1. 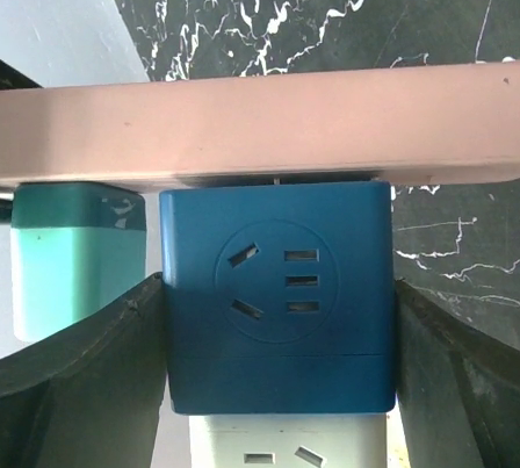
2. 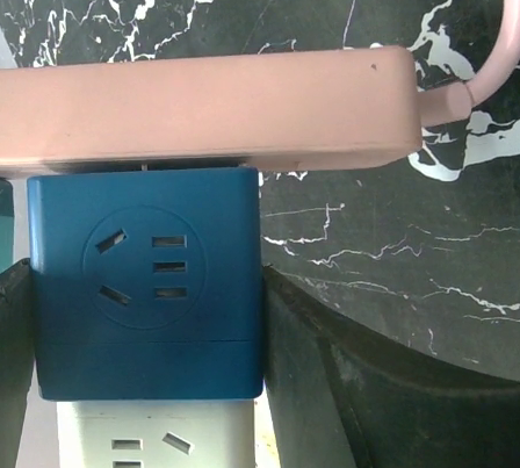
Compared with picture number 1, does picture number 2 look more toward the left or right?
right
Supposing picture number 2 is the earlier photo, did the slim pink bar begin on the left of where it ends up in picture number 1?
yes
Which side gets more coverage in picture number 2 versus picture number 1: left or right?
right
